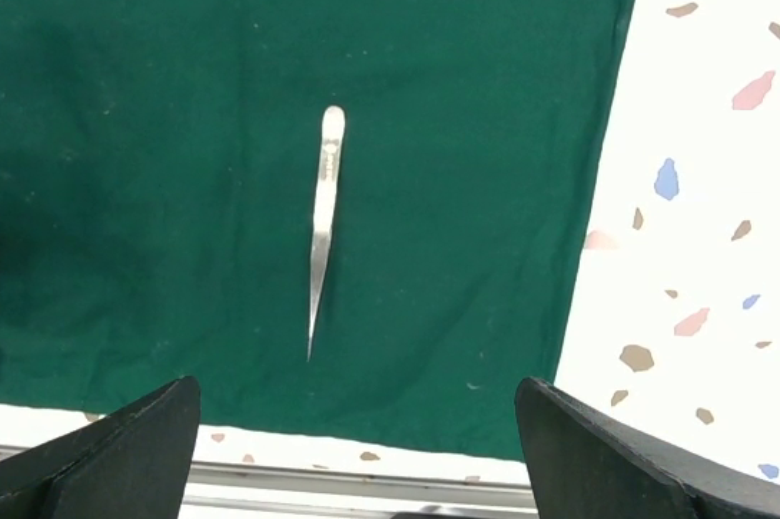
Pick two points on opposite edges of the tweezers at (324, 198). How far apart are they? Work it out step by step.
Actual span ≈ 13.7 cm
Opposite edges: (307, 355), (335, 106)
Span in pixels = √((335 − 307)² + (355 − 106)²) = 251 px
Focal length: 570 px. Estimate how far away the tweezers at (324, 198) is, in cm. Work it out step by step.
Depth = focal length × actual span ÷ span in pixels = 570 × 13.7 ÷ 251 = 31.1 cm
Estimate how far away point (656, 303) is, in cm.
30.9
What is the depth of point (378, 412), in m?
0.340
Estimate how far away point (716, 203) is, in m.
0.288
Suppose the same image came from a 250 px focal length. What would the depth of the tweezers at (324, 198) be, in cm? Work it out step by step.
Depth = focal length × actual span ÷ span in pixels = 250 × 13.7 ÷ 251 = 13.6 cm
